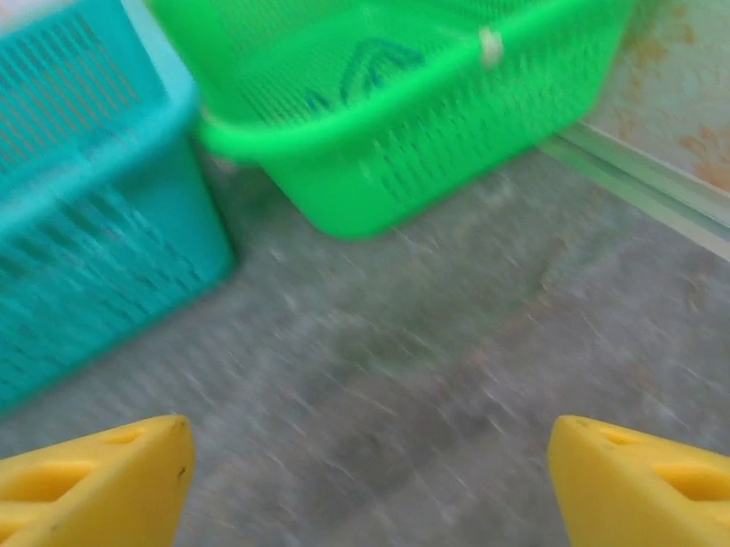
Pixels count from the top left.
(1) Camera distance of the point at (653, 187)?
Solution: 0.231 m
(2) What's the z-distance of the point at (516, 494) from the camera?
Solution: 0.157 m
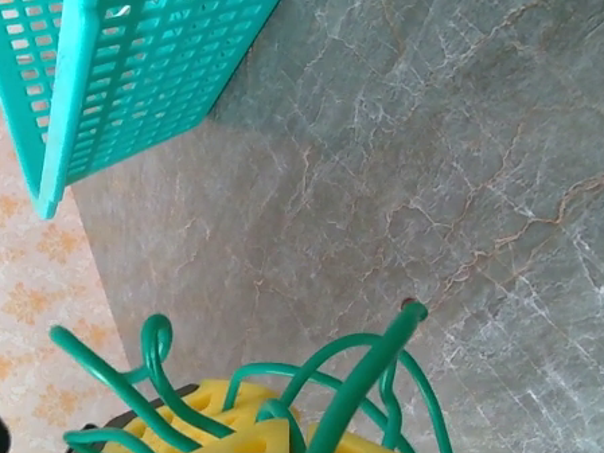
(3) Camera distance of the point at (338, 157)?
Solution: 0.235 m
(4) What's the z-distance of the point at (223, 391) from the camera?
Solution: 0.163 m
